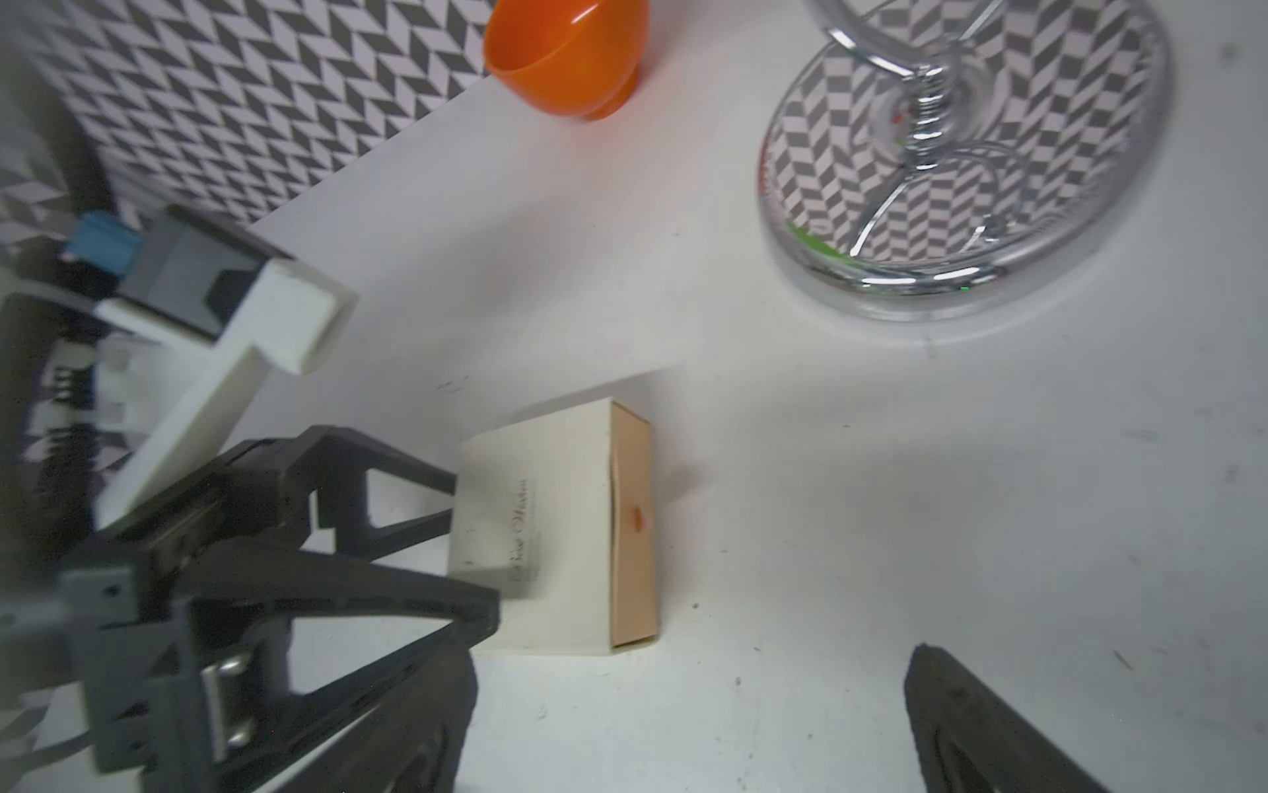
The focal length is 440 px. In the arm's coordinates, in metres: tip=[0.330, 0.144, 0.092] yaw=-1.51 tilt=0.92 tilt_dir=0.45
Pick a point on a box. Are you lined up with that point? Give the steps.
Box: pixel (552, 538)
Spot straight below the gripper: (759, 631)
Offset right in the picture ≈ -0.071 m
Offset up in the picture ≈ 0.030 m
Picture right, in the arm's axes = (cos(yaw), sin(yaw)) = (cos(-1.51), sin(-1.51)) = (0.061, -0.998)
Picture up, in the arm's axes = (-sin(yaw), cos(yaw)) = (0.998, 0.061)
Move = offset right · picture right + offset up · picture up = -0.071 · (0.061, -0.998) + 0.030 · (0.998, 0.061) = (0.026, 0.073) m
Target = tip + move = (0.330, 0.144) + (0.026, 0.073) = (0.356, 0.217) m
Length of the move = √(0.026² + 0.073²) = 0.077 m
Lined up (within 0.02 m)? 0.077 ≥ 0.02, so no
